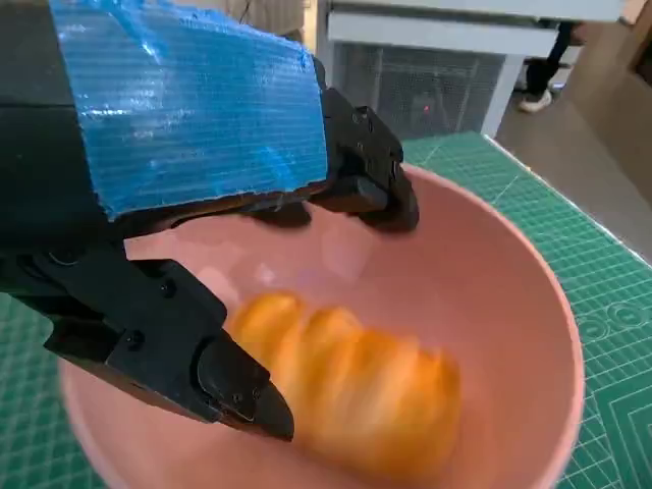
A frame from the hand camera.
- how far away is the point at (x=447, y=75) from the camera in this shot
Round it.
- approx. 40 inches
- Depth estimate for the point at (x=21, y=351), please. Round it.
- approx. 9 inches
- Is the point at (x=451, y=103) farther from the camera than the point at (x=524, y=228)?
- yes
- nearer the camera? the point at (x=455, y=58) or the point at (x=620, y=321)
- the point at (x=620, y=321)
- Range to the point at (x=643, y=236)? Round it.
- approx. 60 inches
